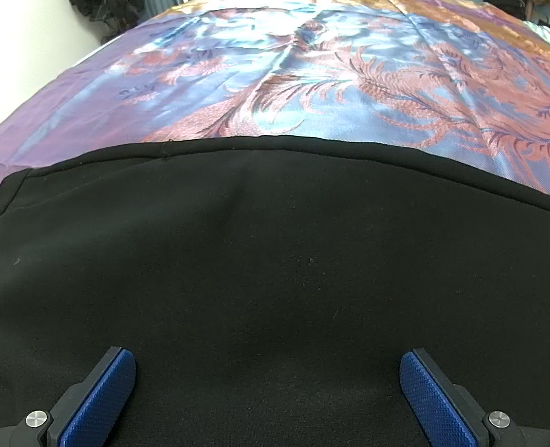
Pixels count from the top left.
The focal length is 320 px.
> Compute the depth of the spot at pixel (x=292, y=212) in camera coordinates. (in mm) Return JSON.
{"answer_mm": 142}
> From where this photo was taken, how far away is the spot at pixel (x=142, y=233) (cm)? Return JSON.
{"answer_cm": 13.8}
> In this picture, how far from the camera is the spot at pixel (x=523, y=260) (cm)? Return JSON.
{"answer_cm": 12.0}
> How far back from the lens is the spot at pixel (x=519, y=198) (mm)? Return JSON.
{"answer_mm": 146}
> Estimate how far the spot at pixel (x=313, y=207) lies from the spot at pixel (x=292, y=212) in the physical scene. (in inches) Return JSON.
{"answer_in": 0.4}
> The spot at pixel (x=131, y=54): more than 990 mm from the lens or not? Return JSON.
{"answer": false}
